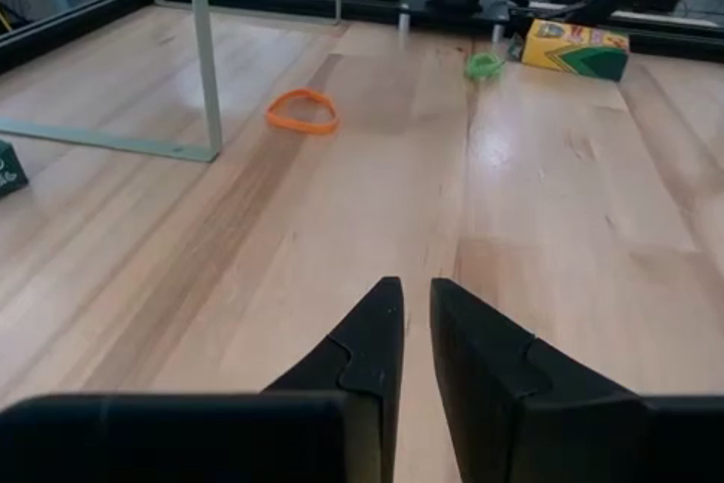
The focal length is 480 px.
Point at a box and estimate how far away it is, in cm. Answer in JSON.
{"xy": [584, 51], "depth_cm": 46.3}
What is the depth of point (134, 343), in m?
0.199
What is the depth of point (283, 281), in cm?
23.2
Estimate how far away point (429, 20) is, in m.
0.552
